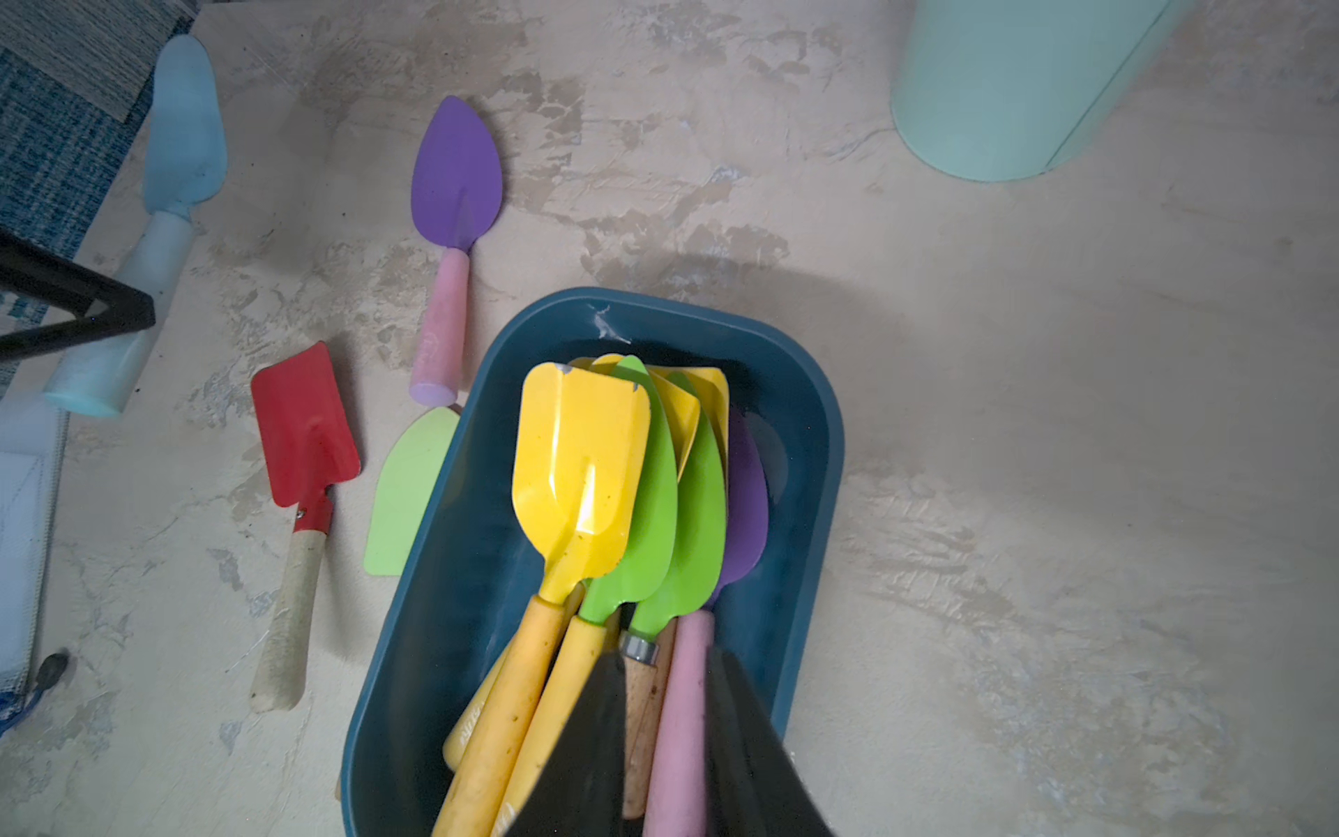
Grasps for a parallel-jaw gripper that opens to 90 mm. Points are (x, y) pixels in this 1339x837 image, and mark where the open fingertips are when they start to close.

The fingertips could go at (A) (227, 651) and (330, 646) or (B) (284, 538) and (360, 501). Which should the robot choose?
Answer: B

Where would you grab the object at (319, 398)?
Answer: [[267, 516], [361, 511]]

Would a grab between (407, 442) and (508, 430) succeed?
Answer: No

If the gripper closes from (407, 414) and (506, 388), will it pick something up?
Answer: Yes

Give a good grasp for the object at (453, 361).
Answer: [[421, 308], [504, 289]]

